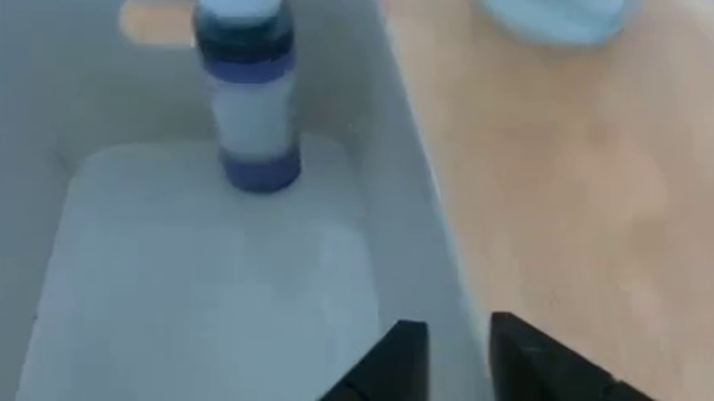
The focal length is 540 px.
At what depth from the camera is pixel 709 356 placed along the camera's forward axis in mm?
201

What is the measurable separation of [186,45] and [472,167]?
0.138 metres

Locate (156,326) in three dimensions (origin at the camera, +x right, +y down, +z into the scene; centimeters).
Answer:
(-7.1, 4.6, 19.9)

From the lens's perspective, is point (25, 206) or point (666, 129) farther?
point (666, 129)

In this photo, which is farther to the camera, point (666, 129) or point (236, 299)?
point (666, 129)

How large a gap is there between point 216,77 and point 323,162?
0.070 m

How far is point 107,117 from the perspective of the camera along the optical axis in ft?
0.794

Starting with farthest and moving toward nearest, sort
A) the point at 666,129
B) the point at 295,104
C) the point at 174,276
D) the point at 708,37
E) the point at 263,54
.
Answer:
the point at 708,37, the point at 666,129, the point at 295,104, the point at 174,276, the point at 263,54

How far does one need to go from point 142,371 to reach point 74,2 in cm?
13.2

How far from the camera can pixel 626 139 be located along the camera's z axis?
28.7cm

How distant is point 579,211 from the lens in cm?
25.0

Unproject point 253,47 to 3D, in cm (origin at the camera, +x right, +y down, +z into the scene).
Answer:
(-3.4, -5.0, 18.7)

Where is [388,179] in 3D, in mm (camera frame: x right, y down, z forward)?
(12, -8, 203)

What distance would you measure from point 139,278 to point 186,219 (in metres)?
0.031

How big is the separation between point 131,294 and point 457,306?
0.134 m

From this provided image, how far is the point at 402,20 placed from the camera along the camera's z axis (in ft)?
1.156

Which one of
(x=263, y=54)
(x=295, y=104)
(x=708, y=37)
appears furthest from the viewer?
(x=708, y=37)

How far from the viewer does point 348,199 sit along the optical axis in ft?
0.786

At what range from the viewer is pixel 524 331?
8.9 cm

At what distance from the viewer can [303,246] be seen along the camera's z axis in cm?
22.3

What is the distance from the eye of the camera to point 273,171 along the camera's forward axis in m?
0.232

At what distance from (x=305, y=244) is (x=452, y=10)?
21.8cm

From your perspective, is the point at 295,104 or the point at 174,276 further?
the point at 295,104
